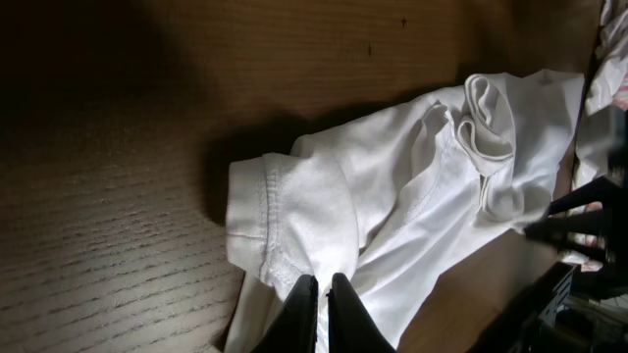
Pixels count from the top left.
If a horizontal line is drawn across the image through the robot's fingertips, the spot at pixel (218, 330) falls below it.
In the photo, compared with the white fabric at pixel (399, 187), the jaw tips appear lower.
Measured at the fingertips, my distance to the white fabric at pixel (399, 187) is 11.6 centimetres.
